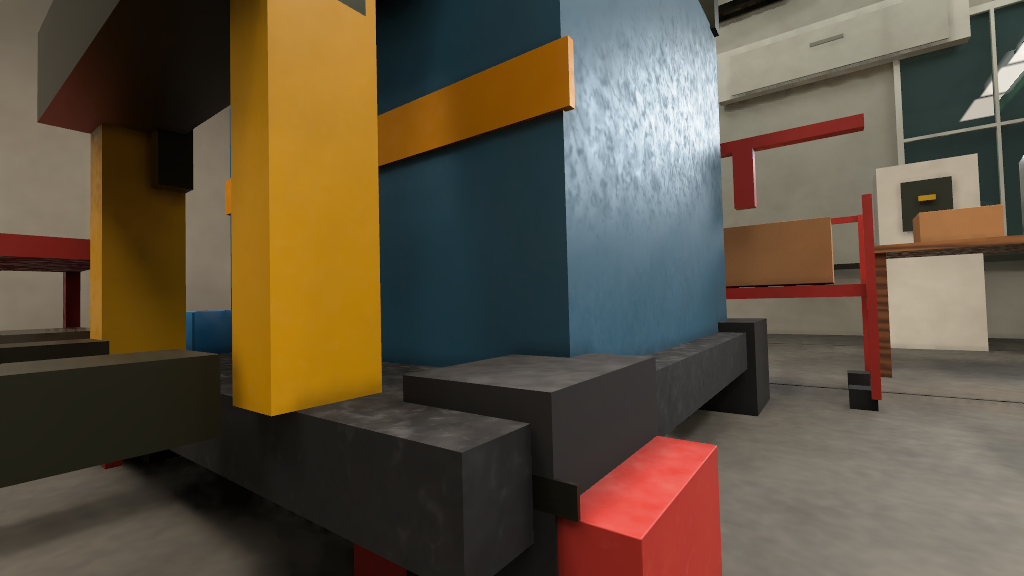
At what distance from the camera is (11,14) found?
2394 mm

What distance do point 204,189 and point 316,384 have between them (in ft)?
10.397

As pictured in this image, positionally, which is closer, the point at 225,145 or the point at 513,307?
the point at 513,307

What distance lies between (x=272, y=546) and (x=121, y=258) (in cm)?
85.1

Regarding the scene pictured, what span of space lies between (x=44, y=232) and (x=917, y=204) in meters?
5.948

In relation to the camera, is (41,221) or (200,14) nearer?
(200,14)

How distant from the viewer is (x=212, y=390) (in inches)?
25.31

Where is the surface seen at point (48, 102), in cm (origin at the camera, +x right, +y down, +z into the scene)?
(-108.3, -43.3, 104.2)

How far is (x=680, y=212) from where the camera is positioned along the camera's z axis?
4.692ft

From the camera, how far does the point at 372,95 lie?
754mm

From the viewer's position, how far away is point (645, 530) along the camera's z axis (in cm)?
47.3

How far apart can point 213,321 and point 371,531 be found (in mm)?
1239

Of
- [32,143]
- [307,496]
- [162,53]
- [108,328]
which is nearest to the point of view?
[307,496]

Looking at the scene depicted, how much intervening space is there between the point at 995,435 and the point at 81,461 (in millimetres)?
2251

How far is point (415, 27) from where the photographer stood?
107.7 centimetres

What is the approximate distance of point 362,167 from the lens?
2.402 ft

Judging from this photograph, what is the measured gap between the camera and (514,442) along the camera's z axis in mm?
505

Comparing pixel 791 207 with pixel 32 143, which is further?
pixel 791 207

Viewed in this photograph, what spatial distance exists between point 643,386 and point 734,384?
48.19 inches

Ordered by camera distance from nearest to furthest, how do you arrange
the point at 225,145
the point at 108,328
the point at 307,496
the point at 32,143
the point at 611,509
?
the point at 611,509
the point at 307,496
the point at 108,328
the point at 32,143
the point at 225,145

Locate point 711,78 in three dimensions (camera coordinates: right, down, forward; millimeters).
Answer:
(840, -882, 1878)

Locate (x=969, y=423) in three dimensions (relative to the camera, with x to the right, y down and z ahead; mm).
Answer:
(1594, 472, 1555)

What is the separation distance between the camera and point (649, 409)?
2.529 feet
